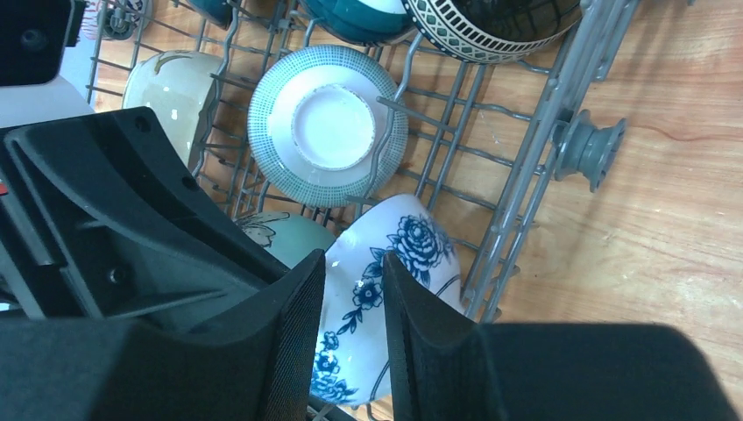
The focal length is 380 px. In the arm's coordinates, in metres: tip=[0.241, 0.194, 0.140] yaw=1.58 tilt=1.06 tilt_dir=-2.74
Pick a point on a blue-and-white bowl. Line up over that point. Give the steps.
Blue-and-white bowl: at (398, 228)
Spot straight below the gripper: (353, 257)
Gap right in the picture ≈ 0.010 m
Gap up in the picture ≈ 0.012 m
Picture right, in the arm's axes = (cos(yaw), sin(yaw)) = (cos(1.58), sin(1.58)) = (-0.009, 1.000)
Picture up, in the arm's axes = (-sin(yaw), cos(yaw)) = (-1.000, -0.009)
Move = gap right · picture right + gap up · picture up = 0.010 · (-0.009, 1.000) + 0.012 · (-1.000, -0.009) = (-0.012, 0.010) m
Target = tip + move = (0.241, 0.194) + (-0.012, 0.010) = (0.229, 0.204) m
Length of the move = √((-0.012)² + 0.010²) = 0.016 m
Lined up to begin with (within 0.02 m)? 0.016 < 0.02, so yes
